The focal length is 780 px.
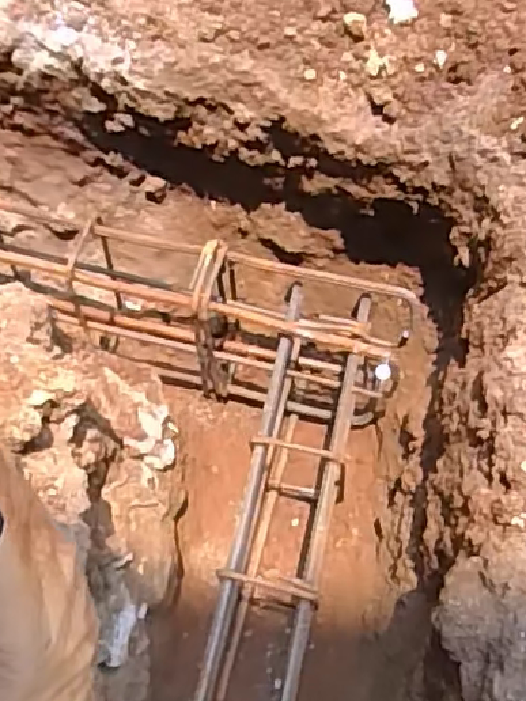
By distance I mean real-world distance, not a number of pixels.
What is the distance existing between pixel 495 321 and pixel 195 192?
0.530 m

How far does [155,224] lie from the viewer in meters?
1.201

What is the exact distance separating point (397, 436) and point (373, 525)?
12.6 cm

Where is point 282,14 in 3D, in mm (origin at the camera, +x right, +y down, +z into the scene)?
(27, -398, 980)

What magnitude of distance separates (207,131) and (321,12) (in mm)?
199

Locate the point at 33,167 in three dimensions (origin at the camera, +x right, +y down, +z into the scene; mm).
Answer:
(-323, -255, 1177)

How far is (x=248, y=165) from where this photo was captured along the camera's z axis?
1.066m

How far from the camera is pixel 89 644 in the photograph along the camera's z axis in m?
0.325

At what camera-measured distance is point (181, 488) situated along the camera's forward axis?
980 mm

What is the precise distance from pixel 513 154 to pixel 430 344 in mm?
331

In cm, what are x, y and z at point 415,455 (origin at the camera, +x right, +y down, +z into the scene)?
(19.3, 13.5, 96.5)

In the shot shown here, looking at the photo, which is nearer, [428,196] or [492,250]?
[492,250]

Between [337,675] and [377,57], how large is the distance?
755mm

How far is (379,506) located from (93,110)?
64.6 cm

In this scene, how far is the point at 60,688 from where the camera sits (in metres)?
0.311

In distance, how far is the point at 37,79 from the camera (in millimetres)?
1053

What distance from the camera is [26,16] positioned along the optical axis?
1028 mm

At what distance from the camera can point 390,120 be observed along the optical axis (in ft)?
3.110

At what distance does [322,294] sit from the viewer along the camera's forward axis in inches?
46.85
